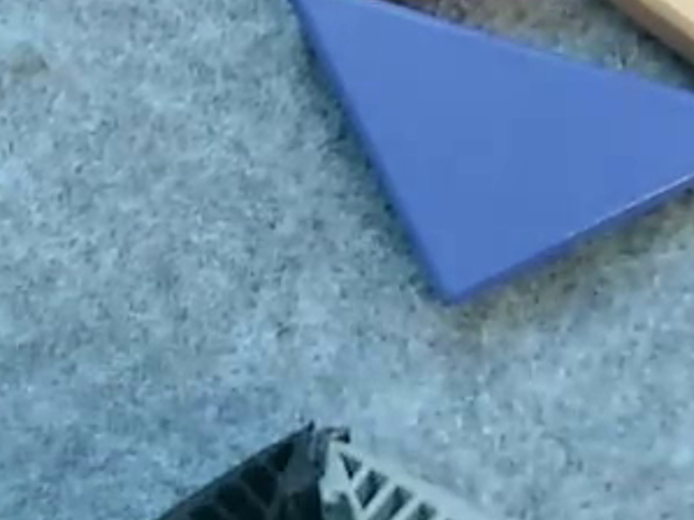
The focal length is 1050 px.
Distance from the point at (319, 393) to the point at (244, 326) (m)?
0.013 m
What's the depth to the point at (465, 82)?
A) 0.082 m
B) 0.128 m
B) 0.128 m
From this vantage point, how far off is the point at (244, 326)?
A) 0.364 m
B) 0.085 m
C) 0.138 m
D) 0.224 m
C) 0.138 m
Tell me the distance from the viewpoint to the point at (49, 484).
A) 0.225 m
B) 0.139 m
B) 0.139 m
